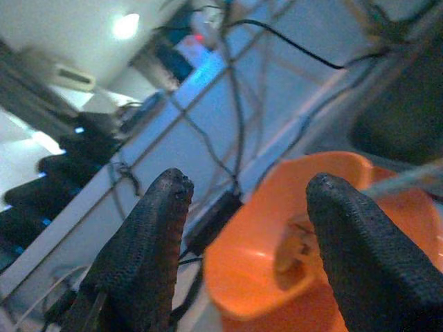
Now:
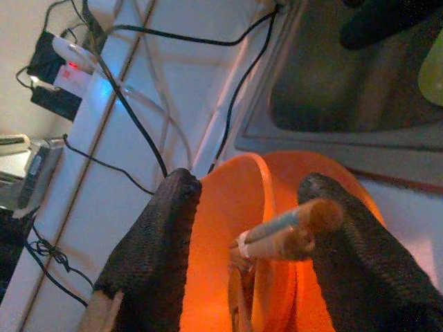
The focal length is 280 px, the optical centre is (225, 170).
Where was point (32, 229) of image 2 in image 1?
[117, 152]
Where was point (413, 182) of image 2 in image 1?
out of view
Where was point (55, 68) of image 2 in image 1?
[181, 35]
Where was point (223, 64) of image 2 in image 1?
[317, 81]
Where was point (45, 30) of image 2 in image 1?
[189, 2]
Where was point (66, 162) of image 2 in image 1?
[167, 111]
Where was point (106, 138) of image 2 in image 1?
[201, 104]
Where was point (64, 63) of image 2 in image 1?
[190, 33]
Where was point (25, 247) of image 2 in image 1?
[106, 165]
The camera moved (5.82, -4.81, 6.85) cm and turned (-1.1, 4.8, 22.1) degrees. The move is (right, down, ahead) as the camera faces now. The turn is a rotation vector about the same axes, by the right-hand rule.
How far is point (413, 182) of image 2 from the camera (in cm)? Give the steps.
Same point in image 1: out of view, so can't triangulate
Depth: about 14.3 cm
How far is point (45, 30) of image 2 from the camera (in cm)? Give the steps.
Same point in image 1: (189, 2)
Lens distortion: too large to triangulate
Depth: about 43.4 cm
